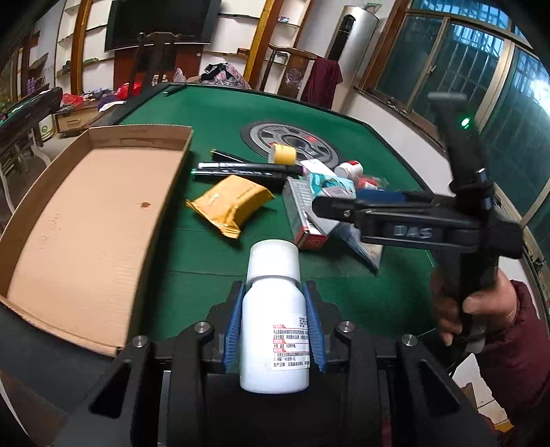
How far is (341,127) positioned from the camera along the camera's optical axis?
24.93 inches

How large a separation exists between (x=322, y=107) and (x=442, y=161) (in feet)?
3.011

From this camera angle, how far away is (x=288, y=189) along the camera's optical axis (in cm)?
26.7

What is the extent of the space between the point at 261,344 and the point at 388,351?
0.055 metres

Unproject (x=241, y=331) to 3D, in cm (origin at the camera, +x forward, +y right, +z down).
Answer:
(9.6, -1.6, 4.9)

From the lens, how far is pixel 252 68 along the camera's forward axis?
171.1 centimetres

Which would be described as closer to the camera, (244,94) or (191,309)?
(191,309)

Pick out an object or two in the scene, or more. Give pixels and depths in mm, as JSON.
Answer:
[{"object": "white bottle", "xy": [275, 326], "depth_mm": 89}]

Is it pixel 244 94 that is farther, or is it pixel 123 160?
pixel 244 94

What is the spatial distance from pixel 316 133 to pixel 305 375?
53.7 centimetres

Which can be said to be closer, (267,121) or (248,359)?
(248,359)

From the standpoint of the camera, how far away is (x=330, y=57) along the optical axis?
147.0 centimetres

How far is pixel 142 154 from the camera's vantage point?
269 mm

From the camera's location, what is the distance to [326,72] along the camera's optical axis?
104.8cm

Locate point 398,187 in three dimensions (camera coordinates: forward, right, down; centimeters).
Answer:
(44.2, 30.2, -10.6)

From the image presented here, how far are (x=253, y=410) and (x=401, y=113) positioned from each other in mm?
1887

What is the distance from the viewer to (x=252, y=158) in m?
0.333

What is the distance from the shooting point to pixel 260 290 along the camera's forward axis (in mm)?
103
